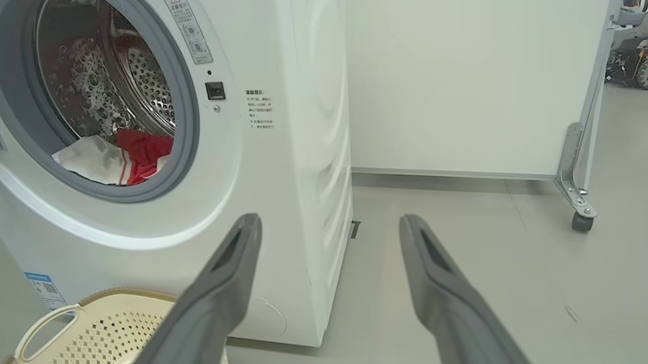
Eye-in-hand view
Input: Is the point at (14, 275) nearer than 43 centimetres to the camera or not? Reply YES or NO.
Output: NO.
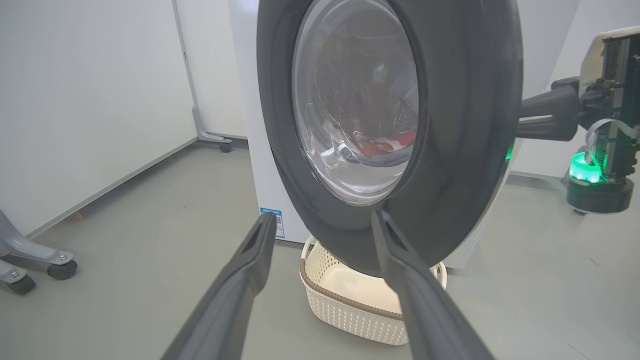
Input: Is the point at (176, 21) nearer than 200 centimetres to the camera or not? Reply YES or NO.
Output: YES.
